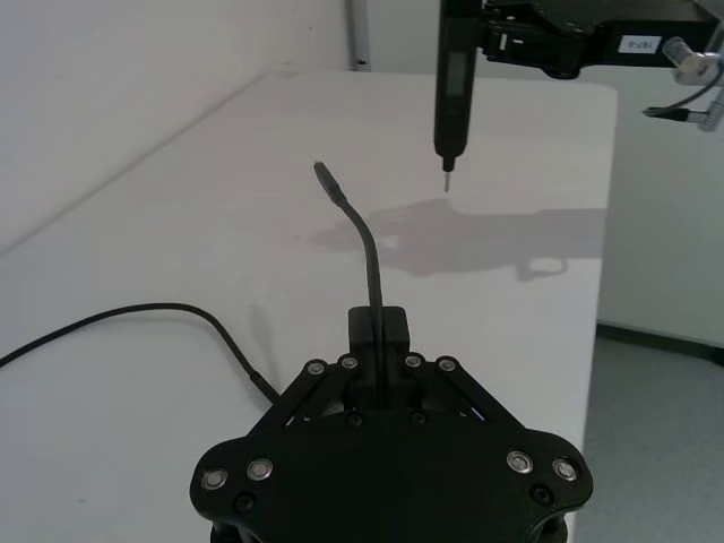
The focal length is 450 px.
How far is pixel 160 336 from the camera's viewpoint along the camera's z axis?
12.85 inches

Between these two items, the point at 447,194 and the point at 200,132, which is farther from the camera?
the point at 200,132

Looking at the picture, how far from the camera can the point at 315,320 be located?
12.80 inches

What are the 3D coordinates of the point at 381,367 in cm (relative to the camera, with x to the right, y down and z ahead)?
(0.7, 3.1, 14.9)

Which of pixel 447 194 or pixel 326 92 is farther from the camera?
pixel 326 92

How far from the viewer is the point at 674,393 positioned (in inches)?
42.02

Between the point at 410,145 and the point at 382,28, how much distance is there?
0.50 metres

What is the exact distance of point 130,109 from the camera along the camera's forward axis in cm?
53.9

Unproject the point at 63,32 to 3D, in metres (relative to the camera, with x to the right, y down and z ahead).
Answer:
(-0.298, -0.242, 0.443)

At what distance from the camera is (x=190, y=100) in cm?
62.8

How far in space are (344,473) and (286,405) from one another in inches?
1.55

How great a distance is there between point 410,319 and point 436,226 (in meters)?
0.11

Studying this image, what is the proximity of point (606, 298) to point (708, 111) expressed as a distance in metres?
0.88

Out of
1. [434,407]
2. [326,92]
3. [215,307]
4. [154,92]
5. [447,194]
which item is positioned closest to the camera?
[434,407]

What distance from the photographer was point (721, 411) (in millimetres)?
1029

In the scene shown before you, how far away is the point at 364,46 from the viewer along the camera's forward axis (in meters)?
0.93

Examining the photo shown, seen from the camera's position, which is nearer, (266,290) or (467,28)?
(467,28)

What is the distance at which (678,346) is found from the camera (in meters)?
1.17

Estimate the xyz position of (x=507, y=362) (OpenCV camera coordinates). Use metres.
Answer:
(0.094, 0.057, 0.284)

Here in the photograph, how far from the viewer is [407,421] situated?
4.36 inches

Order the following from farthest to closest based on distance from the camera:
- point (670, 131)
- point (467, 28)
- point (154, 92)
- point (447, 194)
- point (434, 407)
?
point (670, 131), point (154, 92), point (447, 194), point (467, 28), point (434, 407)

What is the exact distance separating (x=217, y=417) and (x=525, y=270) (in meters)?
0.25

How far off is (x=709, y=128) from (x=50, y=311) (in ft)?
1.66
